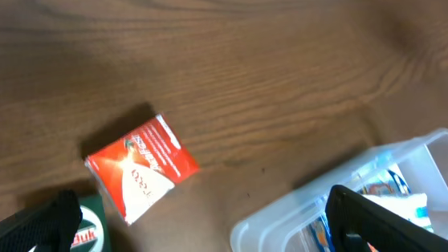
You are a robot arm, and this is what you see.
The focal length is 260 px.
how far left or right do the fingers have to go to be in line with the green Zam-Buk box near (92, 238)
Left: 0.086 m.
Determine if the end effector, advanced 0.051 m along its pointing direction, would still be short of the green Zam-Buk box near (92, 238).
Yes.
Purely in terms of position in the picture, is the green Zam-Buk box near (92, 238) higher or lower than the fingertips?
Lower.
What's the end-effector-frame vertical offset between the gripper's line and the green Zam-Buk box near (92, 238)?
Down: 0.121 m.
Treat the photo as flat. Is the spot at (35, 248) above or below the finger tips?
Below.
